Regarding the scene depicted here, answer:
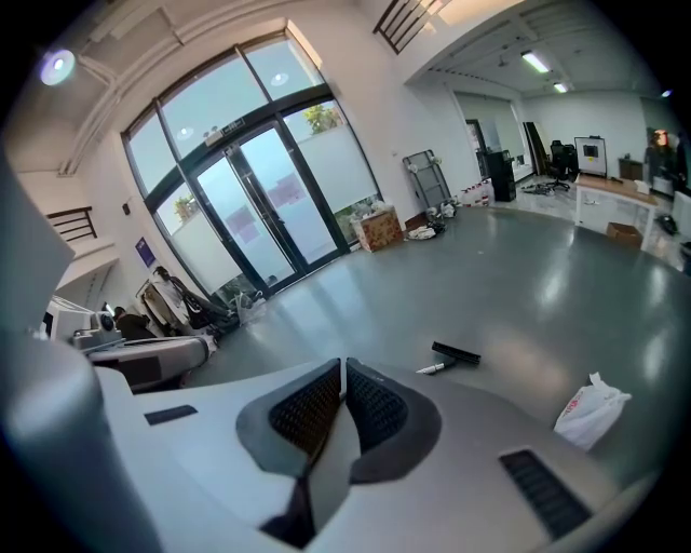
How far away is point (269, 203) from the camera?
214.1cm

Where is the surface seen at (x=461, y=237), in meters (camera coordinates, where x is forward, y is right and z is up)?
(1.679, 1.385, 0.501)

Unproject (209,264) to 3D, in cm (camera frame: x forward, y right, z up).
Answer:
(218.8, -220.4, 24.0)

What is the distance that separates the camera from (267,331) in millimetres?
1801

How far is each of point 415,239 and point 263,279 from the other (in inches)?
95.69

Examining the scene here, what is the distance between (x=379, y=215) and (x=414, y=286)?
1.287 metres

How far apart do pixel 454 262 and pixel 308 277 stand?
2.099 metres

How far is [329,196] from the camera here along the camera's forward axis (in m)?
2.352

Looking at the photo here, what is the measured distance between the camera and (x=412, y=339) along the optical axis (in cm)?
96.1

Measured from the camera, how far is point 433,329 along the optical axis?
0.946 m

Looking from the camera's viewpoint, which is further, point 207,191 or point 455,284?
point 207,191

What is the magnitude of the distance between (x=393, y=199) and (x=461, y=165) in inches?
66.44

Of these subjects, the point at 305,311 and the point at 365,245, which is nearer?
the point at 305,311

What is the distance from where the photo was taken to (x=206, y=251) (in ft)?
6.892

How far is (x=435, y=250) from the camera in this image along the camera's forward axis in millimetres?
1699

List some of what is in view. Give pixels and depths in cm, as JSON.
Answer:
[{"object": "nozzle", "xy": [456, 353], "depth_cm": 70.8}]

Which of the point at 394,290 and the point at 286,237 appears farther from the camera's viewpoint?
the point at 286,237

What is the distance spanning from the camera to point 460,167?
234.7 cm
